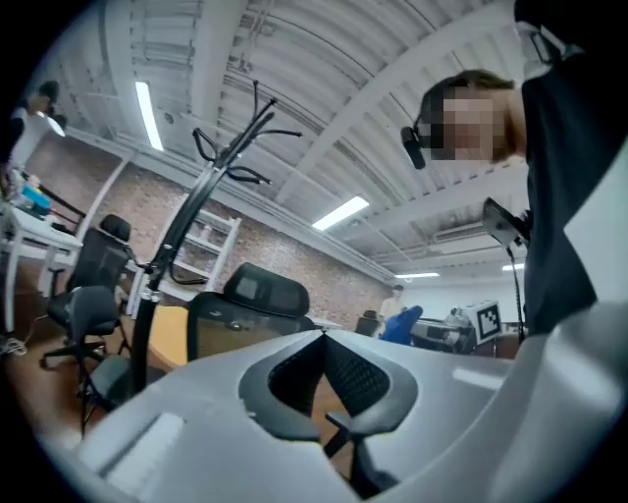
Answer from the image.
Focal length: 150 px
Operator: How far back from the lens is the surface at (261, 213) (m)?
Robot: 3.00
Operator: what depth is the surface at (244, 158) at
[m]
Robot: 2.39
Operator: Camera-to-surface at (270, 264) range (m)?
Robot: 2.94
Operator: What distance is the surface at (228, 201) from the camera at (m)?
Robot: 2.60
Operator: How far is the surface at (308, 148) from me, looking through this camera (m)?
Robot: 2.14
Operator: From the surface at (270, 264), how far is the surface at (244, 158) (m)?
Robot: 2.18
